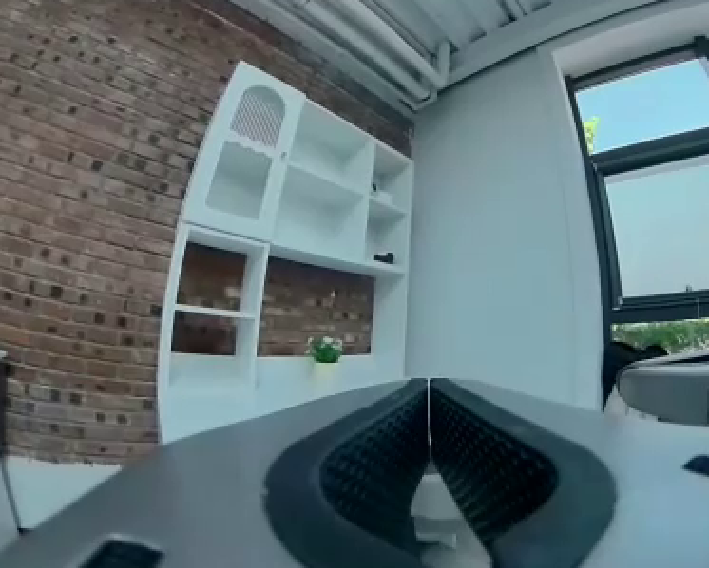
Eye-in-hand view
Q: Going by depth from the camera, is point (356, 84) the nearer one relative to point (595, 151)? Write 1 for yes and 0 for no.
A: 0
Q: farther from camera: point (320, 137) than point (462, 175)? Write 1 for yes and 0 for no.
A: 0
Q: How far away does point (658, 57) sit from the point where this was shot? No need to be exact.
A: 742 millimetres.
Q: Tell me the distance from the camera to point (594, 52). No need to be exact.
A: 952 millimetres.
